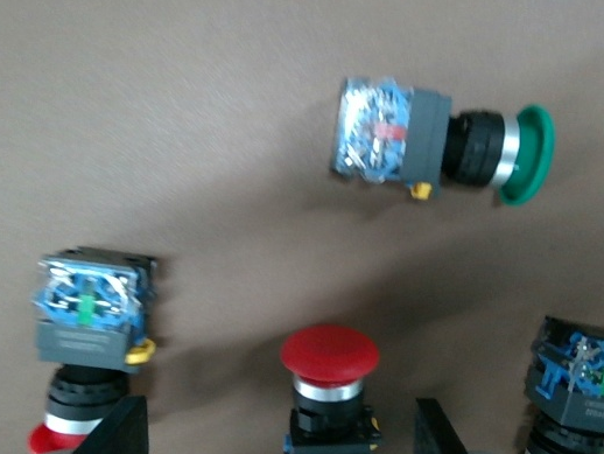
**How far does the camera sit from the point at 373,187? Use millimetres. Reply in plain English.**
The camera is separated from the point at 373,187 by 190 mm.

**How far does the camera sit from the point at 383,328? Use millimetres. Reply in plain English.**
The camera is separated from the point at 383,328 by 199 mm.

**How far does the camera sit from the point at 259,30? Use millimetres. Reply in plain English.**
The camera is separated from the point at 259,30 by 179 mm.

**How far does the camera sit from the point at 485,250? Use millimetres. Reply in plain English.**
The camera is separated from the point at 485,250 by 197 mm.

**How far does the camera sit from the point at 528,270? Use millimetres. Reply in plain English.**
The camera is separated from the point at 528,270 by 199 mm.

